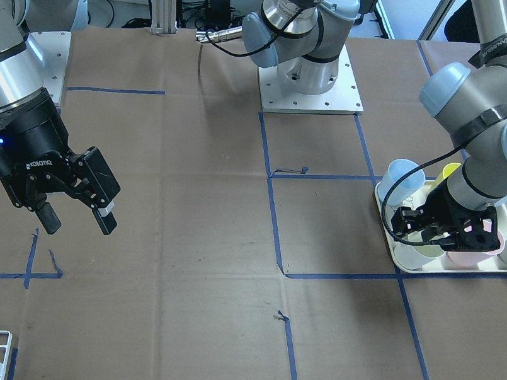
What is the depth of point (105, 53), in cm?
115.5
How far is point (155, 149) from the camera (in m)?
1.000
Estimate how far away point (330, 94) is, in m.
1.098
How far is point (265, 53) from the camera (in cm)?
91.0
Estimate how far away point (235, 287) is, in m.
0.850
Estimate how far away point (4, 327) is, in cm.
79.1
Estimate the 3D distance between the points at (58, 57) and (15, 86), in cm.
76.3
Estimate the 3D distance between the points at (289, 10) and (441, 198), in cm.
44.2
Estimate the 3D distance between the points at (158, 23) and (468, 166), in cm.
83.7
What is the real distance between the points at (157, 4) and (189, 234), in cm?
61.3
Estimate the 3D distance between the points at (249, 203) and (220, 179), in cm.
8.6
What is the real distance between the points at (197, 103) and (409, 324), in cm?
67.6
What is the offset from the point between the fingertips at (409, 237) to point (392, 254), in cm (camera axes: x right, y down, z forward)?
-1.5, 3.7, 3.7
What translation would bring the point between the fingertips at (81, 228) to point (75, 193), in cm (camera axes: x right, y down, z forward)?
1.0, -4.1, -6.2
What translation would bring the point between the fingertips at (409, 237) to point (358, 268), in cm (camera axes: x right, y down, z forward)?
-8.6, 6.4, 3.1
